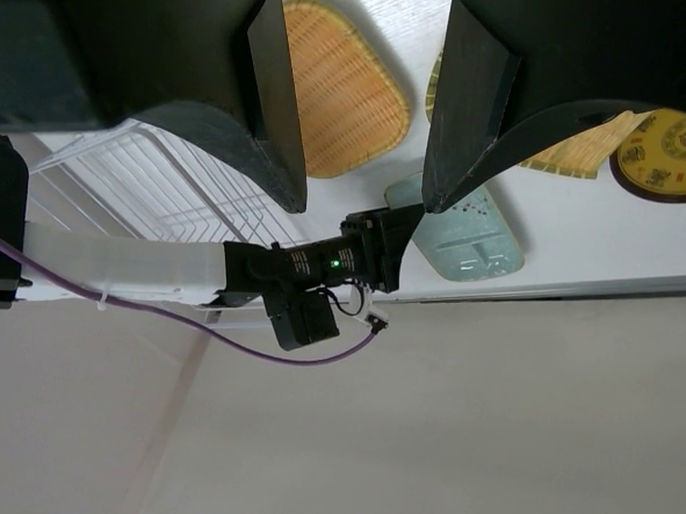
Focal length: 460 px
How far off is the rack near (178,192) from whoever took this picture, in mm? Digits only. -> 761
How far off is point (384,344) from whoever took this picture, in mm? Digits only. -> 822
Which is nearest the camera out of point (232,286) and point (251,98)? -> point (251,98)
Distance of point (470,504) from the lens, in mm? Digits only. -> 595
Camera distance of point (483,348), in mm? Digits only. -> 726
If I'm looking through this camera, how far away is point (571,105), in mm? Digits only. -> 59
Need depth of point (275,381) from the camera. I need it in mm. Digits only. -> 892
